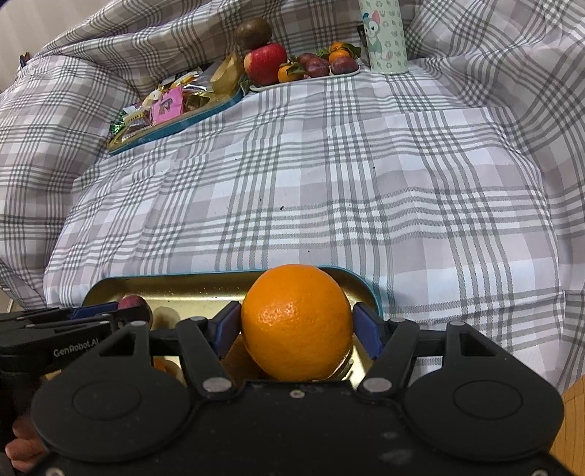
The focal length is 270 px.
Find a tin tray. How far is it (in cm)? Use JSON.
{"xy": [175, 298], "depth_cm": 24.0}
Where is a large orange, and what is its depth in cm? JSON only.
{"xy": [297, 331], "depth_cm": 11.5}
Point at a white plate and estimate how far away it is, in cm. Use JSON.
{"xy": [252, 88], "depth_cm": 40.4}
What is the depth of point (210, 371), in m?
0.060
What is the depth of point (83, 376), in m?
0.046
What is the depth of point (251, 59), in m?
0.373
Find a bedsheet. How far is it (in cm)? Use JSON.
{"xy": [437, 182], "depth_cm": 21.6}
